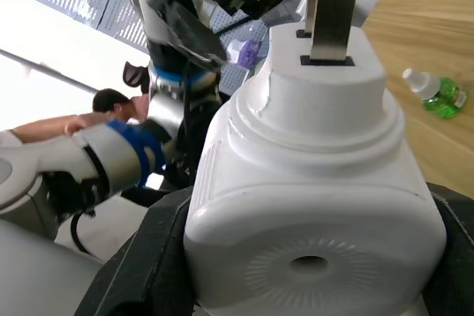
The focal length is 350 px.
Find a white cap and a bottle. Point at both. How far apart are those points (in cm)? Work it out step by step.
White cap: pixel (425, 84), depth ≈ 41.4 cm
Bottle: pixel (444, 99), depth ≈ 42.2 cm
Gap in the image plane ≈ 3.2 cm
Depth gap = 42.2 − 41.4 = 0.8 cm
Straight-line distance = √(gap in the image plane² + depth gap²) = √(3.2² + 0.8²) = 3.3 cm
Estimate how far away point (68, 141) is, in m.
0.297
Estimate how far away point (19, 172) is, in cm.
26.0
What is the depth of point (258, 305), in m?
0.084
